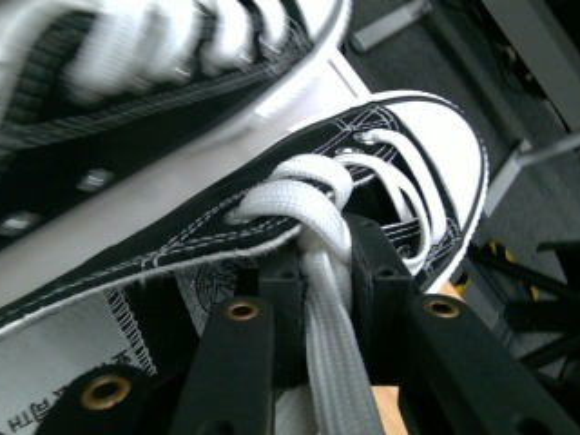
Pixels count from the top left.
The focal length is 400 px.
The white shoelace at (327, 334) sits 7 cm from the camera.
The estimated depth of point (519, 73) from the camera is 176 cm.
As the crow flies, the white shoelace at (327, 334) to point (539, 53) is 174 cm.
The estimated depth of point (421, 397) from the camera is 7 cm.
